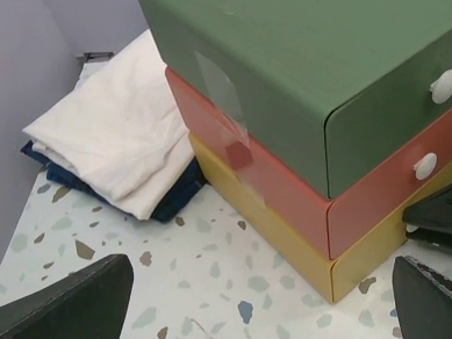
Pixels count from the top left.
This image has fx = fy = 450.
In this gripper-camera shot, is the yellow box at [337, 276] positioned more than 6 inches from the fingertips, measured point to point? (Y/N)
Y
How must the reddish case at [331, 223] translate in the camera frame (left/right, up/down, forward/back) to arrive where the yellow box at [337, 276] is? In inches, please.
Right: 0.4 inches / down: 1.8 inches / forward: 2.5 inches
